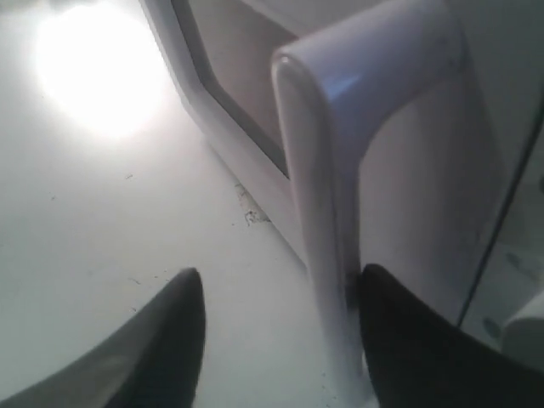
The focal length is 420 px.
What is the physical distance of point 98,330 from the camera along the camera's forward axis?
0.300m

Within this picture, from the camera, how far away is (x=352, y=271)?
11.0 cm

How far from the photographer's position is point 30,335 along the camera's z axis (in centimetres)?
30.4

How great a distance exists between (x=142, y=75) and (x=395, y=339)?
513 millimetres

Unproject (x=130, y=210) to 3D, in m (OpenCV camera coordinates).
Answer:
(-0.126, 0.022, 0.376)

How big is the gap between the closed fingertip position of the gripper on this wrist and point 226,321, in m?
0.188

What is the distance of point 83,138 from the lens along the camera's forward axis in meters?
0.454

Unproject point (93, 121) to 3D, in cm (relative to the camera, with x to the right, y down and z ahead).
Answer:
(-20.0, -7.1, 47.3)

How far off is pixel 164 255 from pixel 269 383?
0.432 ft

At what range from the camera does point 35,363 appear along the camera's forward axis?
288 mm

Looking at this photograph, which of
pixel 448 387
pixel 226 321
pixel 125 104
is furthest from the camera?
pixel 125 104

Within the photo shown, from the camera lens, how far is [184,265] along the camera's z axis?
0.330 m

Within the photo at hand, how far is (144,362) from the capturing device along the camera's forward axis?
74 millimetres

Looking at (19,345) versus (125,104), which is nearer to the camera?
(19,345)

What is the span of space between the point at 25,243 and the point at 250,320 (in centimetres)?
21.3

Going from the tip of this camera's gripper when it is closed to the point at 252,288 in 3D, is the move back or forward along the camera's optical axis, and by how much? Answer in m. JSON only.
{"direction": "forward", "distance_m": 0.190}

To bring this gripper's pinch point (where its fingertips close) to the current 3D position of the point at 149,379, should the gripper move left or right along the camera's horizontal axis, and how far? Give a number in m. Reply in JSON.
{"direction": "left", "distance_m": 0.023}

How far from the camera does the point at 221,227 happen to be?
1.152 ft

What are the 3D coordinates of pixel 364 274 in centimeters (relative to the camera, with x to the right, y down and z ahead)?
(2.4, 2.3, 10.9)

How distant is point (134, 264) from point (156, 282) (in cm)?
2.8

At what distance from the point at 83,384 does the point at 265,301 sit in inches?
9.51

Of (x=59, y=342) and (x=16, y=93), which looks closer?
(x=59, y=342)

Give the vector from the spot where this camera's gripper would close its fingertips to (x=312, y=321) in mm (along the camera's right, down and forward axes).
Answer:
(26, 59, 167)

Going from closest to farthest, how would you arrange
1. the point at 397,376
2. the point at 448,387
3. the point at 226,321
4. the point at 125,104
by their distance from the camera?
1. the point at 448,387
2. the point at 397,376
3. the point at 226,321
4. the point at 125,104

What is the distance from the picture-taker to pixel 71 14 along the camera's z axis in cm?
68.6

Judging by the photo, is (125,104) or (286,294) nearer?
(286,294)

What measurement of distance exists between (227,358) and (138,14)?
0.567 meters
